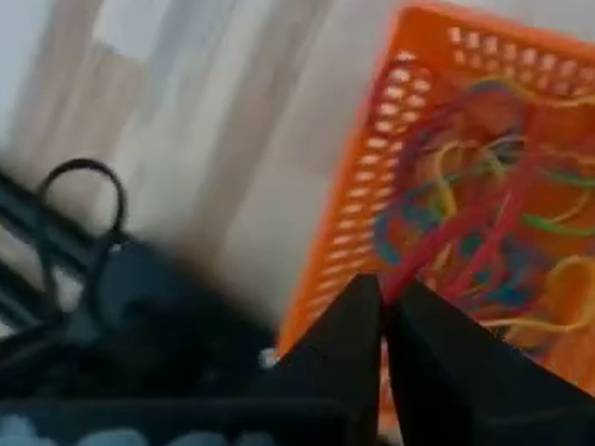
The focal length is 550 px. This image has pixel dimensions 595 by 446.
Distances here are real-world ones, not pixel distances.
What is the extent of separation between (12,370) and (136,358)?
0.211 ft

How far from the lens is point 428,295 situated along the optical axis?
0.305 ft

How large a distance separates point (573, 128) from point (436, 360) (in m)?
0.18

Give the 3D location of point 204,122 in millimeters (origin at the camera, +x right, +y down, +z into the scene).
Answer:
(-49, -53, 295)

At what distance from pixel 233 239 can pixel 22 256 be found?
0.14 metres

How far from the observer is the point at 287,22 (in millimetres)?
270

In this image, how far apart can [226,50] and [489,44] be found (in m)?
0.14

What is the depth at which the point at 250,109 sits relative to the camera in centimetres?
28.3

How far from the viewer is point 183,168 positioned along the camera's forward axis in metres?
0.30

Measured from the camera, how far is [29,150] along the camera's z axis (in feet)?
1.14

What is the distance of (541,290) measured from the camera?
227 millimetres

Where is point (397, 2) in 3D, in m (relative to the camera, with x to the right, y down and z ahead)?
(0.046, -0.102, 0.247)

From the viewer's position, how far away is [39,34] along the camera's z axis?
33.5cm

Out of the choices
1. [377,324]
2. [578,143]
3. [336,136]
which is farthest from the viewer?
[336,136]

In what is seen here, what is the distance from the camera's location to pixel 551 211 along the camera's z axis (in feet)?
0.73

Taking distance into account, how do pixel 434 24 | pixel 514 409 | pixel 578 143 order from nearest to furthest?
pixel 514 409 < pixel 434 24 < pixel 578 143

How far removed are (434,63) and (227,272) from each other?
15.2 centimetres

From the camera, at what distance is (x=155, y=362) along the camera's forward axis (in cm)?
25.9

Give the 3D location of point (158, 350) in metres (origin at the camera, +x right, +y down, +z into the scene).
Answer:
(-0.065, 0.060, 0.266)

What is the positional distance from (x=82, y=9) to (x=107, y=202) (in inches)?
4.42

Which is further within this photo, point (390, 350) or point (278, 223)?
point (278, 223)

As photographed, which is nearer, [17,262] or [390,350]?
[390,350]

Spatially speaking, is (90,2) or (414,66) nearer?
(414,66)
